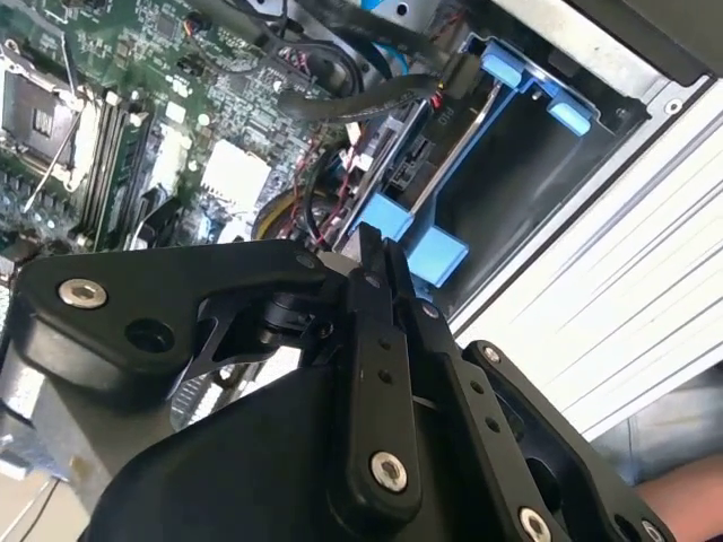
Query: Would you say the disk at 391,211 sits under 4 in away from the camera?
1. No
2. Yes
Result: 1
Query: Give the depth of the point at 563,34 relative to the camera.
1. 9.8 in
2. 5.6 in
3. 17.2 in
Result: 2
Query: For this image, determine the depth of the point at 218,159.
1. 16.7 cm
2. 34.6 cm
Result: 2
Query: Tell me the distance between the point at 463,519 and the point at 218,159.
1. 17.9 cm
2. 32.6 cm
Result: 2
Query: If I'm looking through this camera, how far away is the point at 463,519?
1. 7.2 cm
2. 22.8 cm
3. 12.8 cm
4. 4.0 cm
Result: 1
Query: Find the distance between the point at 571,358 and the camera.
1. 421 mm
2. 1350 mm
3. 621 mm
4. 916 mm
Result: 1
